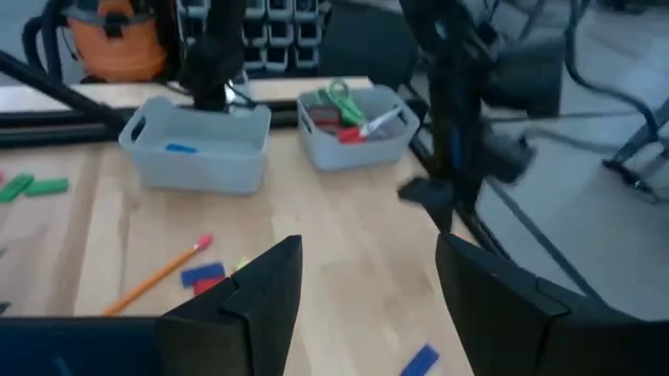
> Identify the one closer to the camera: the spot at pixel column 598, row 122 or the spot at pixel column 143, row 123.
The spot at pixel column 143, row 123.
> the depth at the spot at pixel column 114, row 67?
About 1.89m.
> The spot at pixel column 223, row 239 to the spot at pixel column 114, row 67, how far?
About 1.96m.
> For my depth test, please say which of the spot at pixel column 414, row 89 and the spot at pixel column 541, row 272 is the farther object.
The spot at pixel column 414, row 89.
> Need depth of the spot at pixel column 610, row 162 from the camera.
About 2.32m.
